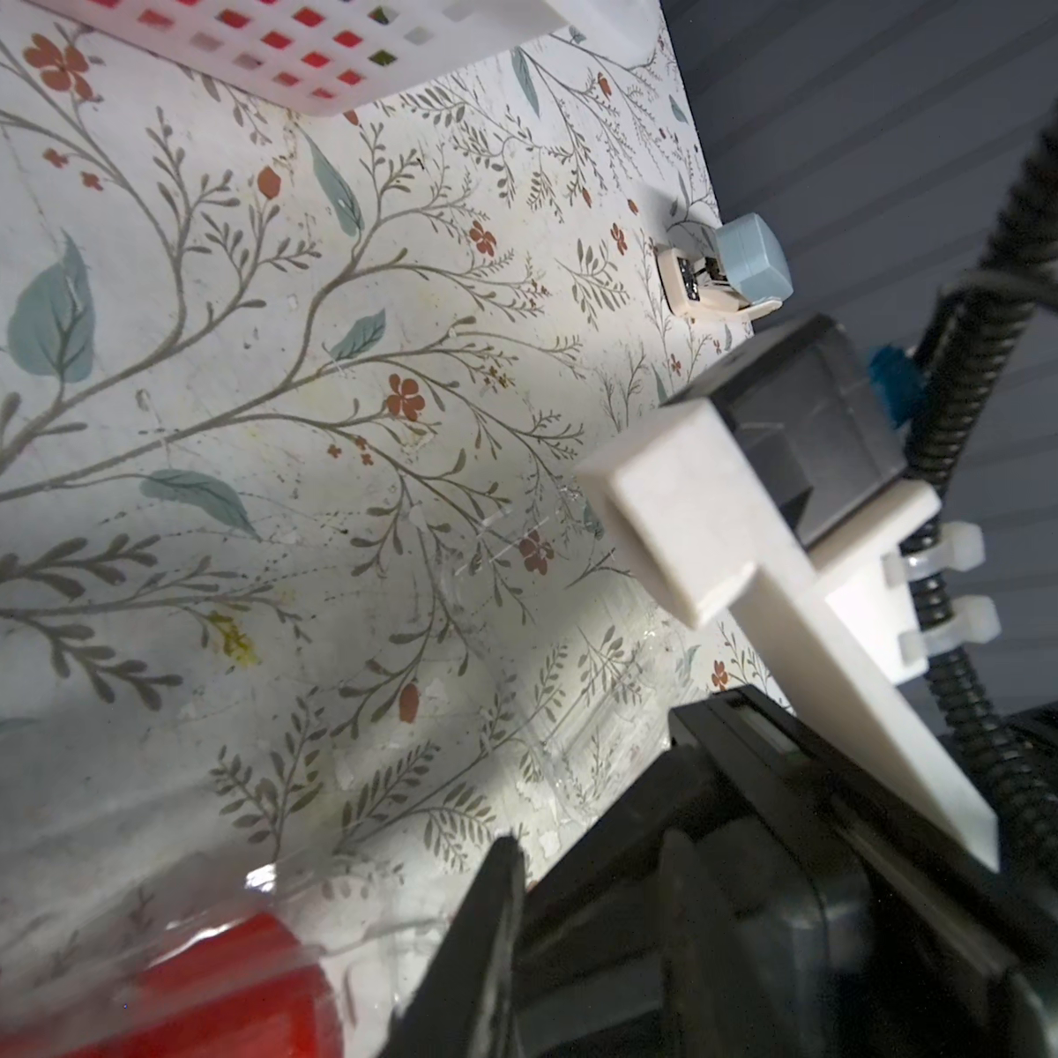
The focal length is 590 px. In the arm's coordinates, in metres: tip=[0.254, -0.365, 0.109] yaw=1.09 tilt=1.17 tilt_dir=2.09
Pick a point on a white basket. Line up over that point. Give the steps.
White basket: pixel (319, 56)
Going straight down, the gripper lands at: (294, 845)
Offset right in the image ~ -0.053 m (measured in the arm's xy plane; from this camera angle, the point appears right of the landing spot)
Offset up in the image ~ 0.175 m
Image right, in the arm's axes = (cos(yaw), sin(yaw)) = (cos(1.09), sin(1.09)) = (0.462, 0.887)
Image up, in the arm's axes = (-sin(yaw), cos(yaw)) = (-0.887, 0.462)
Move = offset right * image right + offset up * image up = -0.053 * (0.462, 0.887) + 0.175 * (-0.887, 0.462) = (-0.180, 0.034) m
Target = tip + move = (0.254, -0.365) + (-0.180, 0.034) = (0.074, -0.331) m
Length of the move = sqrt((-0.180)**2 + 0.034**2) = 0.183 m
Lined up before moving (within 0.02 m)? 0.183 >= 0.02, so no
